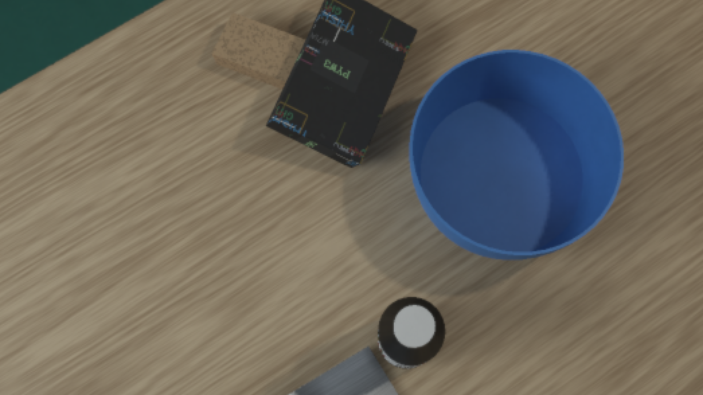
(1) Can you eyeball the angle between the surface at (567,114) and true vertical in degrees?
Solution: approximately 11 deg
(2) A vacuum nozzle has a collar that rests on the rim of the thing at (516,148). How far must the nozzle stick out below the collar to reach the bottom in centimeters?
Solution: approximately 8.5 cm
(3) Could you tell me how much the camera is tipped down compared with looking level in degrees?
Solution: approximately 76 deg
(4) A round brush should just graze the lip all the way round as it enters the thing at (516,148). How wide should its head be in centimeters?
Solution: approximately 18.0 cm
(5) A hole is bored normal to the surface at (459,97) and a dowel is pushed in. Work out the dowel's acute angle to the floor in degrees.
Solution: approximately 11 deg
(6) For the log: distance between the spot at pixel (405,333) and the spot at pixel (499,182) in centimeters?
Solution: approximately 23.7 cm
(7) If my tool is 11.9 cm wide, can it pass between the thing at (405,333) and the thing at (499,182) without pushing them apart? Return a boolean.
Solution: false
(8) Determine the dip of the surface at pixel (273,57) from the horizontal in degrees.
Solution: approximately 0 deg
